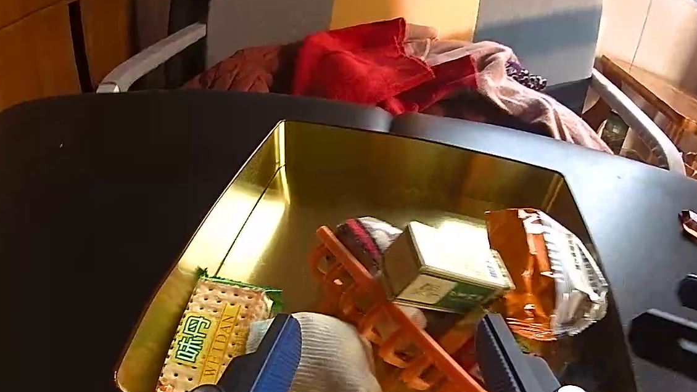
[request] If a pointer moved straight across the picture from left to right, would it pass the green cracker packet at [211, 332] before the small wrapped candy at [693, 224]?
[reply] Yes.
[request] If the image is read out row by row starting from the top, is the green cracker packet at [211, 332] reached before the small wrapped candy at [693, 224]?
[reply] No.
